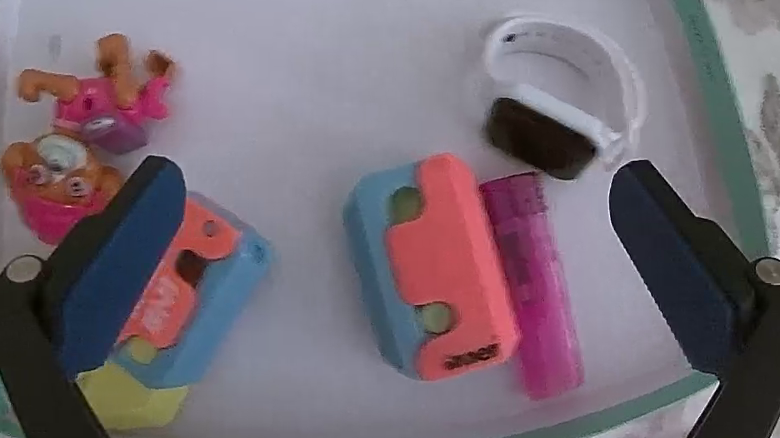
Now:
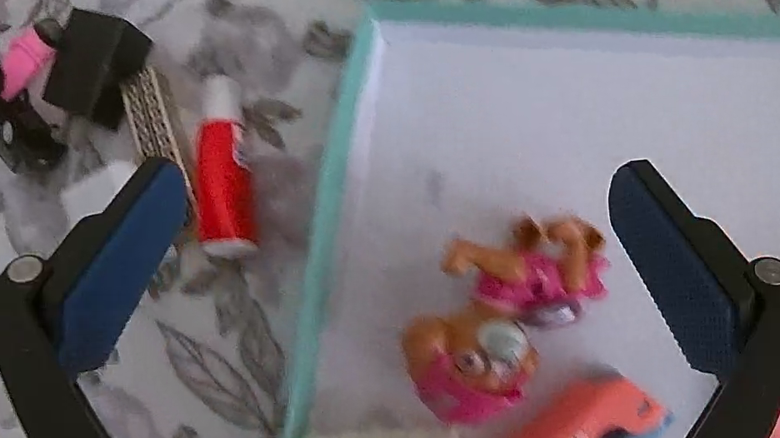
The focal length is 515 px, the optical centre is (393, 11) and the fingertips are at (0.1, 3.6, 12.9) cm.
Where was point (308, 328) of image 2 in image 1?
out of view
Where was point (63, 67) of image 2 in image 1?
out of view
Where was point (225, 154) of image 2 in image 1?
out of view
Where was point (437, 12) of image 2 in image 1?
out of view
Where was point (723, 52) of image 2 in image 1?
out of view
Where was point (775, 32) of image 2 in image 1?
out of view
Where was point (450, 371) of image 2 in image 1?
[26, 185]
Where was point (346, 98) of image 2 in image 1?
out of view
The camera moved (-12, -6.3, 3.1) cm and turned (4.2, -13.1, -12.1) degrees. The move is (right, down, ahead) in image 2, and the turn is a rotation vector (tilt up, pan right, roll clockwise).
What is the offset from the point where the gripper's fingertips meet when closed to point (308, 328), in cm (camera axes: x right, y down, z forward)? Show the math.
In image 1: out of view, so can't triangulate
Estimated depth ≈ 14.7 cm
Right of the camera ≈ -2.8 cm
Down from the camera ≈ 10.6 cm
From the fingertips = (right, down, depth) − fingertips = (-2.8, 10.6, 14.7) − (0.1, 3.6, 12.9) = (-2.9, 7.0, 1.8) cm
Is that point where the fingertips would close? no
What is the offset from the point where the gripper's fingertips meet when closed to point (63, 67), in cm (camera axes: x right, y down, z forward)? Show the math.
In image 1: out of view, so can't triangulate
Estimated depth ≈ 21.1 cm
Right of the camera ≈ -16.0 cm
Down from the camera ≈ 2.7 cm
From the fingertips = (right, down, depth) − fingertips = (-16.0, 2.7, 21.1) − (0.1, 3.6, 12.9) = (-16.1, -0.9, 8.2) cm
Is that point where the fingertips would close? no
